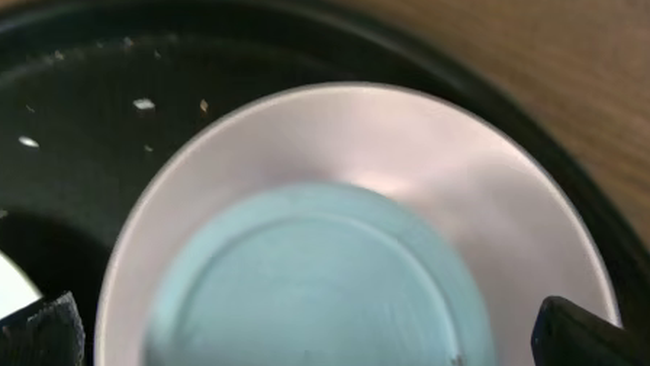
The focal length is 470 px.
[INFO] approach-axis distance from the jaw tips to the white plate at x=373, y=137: 4.9 cm
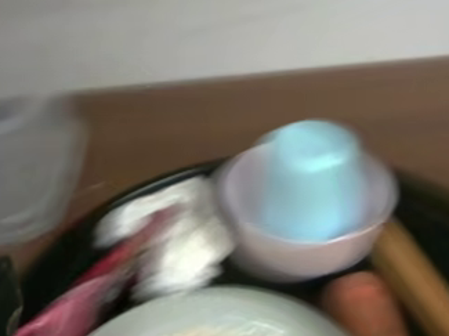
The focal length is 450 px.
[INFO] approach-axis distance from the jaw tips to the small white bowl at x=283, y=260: 15.4 cm
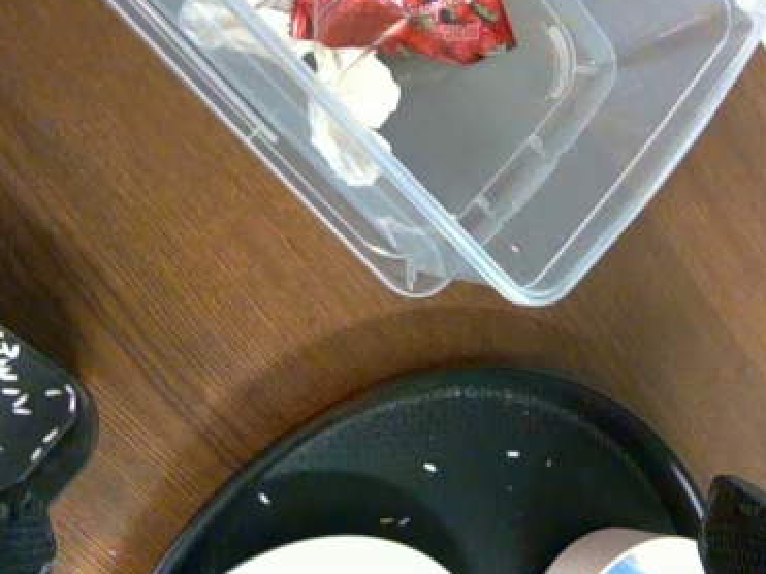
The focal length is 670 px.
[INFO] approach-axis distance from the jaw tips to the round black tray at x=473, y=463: 20.5 cm
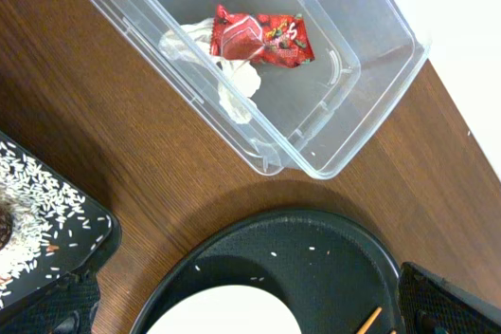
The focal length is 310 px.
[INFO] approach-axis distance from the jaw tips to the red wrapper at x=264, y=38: 26.5 cm
